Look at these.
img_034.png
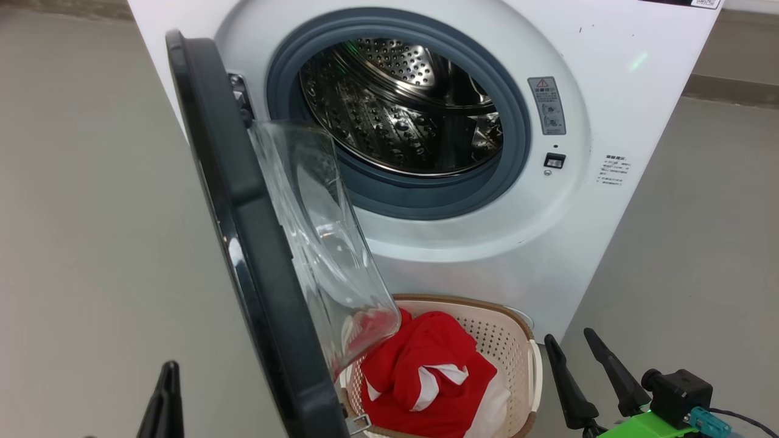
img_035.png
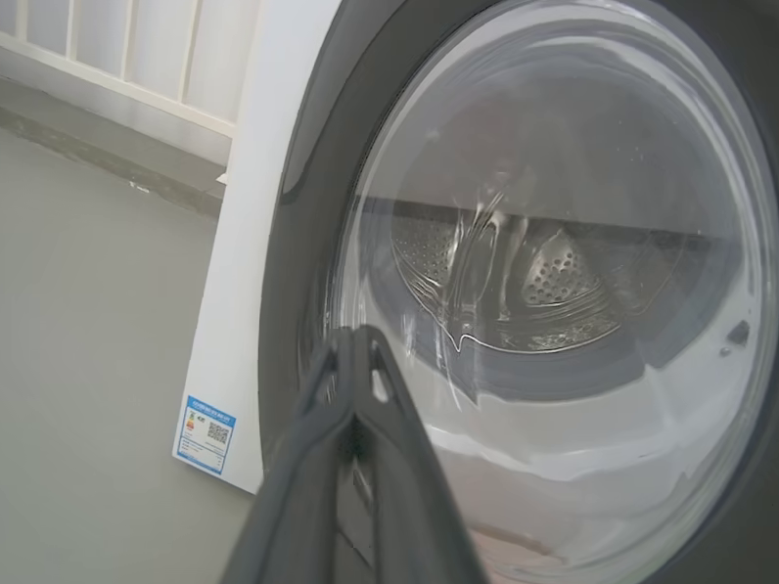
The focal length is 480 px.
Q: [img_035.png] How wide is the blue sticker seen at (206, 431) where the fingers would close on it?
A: It's about 6.9 centimeters across.
